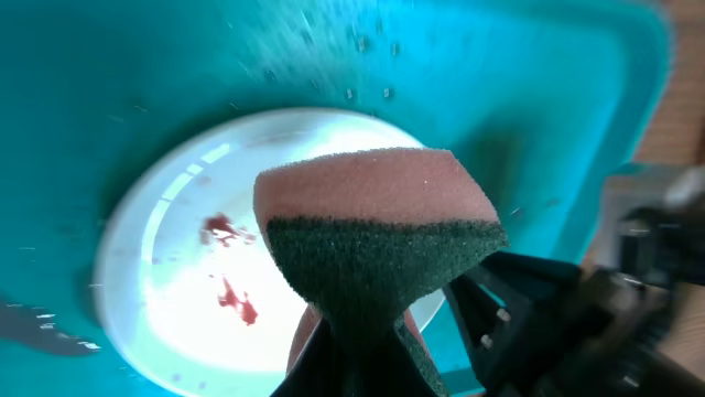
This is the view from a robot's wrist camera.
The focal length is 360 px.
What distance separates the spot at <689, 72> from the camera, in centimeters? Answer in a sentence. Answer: Along the camera's viewing axis, the spot at <689, 72> is 24.5 cm out.
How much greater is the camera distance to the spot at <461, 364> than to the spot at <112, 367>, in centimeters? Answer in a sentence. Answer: Subtracting the depth of the spot at <112, 367> from that of the spot at <461, 364> gives 10.6 cm.
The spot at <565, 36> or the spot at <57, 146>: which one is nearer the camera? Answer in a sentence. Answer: The spot at <565, 36> and the spot at <57, 146> differ in depth, and the closer of them is the spot at <57, 146>.
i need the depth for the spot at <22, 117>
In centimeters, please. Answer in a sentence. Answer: From the viewpoint of this photo, the spot at <22, 117> is 13.9 cm away.
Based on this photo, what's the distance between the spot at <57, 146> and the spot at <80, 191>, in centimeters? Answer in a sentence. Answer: Taking depth into account, the spot at <57, 146> and the spot at <80, 191> are 2.1 cm apart.
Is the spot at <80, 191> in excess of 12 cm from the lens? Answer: yep
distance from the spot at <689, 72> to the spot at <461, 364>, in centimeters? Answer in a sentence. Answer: The spot at <689, 72> and the spot at <461, 364> sit about 27.6 cm from each other.
